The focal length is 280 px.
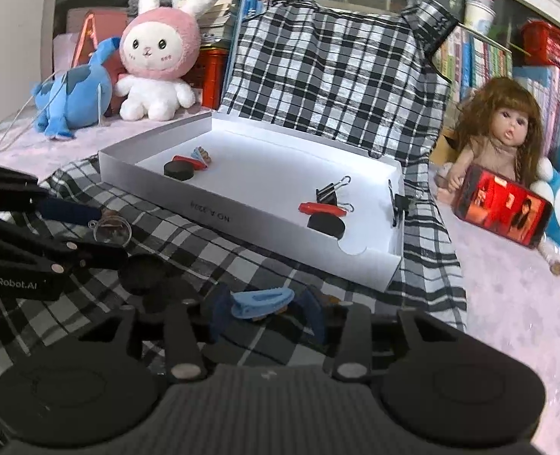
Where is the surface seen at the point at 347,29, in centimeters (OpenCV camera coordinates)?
(12.4, -35.4, 41.0)

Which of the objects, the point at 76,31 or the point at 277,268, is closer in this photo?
the point at 277,268

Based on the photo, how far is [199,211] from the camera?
22.7 centimetres

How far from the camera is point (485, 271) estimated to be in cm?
24.6

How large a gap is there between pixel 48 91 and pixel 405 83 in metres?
0.67

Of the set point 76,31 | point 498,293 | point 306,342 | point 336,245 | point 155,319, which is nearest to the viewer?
point 155,319

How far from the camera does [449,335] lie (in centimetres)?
6.6

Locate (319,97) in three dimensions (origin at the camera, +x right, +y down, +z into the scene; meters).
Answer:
(0.069, -0.223, 0.452)

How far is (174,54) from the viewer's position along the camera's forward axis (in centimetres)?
42.0

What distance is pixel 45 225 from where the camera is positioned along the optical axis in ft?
0.62

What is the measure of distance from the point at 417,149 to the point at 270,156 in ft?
0.82

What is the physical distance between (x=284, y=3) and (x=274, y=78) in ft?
0.58

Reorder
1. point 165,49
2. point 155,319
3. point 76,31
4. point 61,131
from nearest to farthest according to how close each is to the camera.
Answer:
point 155,319, point 61,131, point 165,49, point 76,31

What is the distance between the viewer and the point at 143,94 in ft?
1.54

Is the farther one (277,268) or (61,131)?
(61,131)

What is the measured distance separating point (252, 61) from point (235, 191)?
31.7 cm

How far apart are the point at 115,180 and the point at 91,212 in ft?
0.25

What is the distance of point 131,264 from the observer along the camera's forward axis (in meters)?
0.18

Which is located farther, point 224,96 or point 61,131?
point 224,96

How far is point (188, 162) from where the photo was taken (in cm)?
30.1

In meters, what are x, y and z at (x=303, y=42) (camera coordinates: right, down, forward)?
(0.044, -0.325, 0.426)

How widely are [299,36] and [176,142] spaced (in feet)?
0.96

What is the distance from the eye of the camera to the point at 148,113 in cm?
48.0
